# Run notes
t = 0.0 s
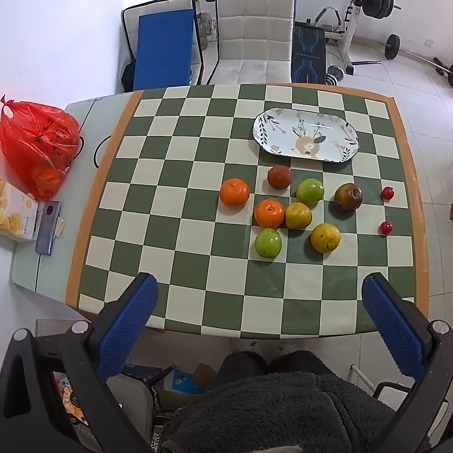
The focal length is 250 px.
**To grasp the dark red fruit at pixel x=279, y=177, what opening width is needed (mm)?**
~57 millimeters

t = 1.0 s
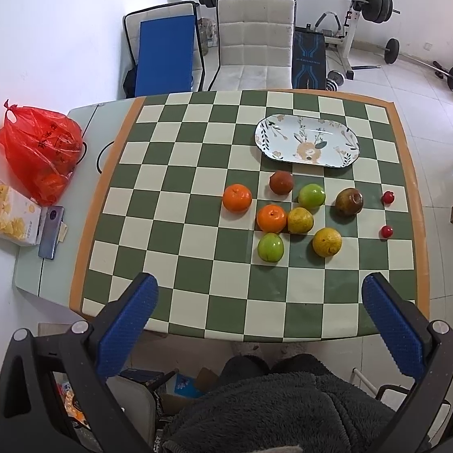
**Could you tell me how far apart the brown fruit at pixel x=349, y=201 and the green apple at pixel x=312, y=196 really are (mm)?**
~86 millimeters

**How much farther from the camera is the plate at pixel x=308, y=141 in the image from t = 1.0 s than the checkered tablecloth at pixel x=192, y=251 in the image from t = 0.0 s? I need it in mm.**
127 millimeters

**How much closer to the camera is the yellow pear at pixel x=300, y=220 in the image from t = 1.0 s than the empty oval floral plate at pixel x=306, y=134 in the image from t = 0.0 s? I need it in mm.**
130 millimeters

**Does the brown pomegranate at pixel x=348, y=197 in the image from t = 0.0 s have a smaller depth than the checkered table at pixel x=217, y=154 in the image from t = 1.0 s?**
yes

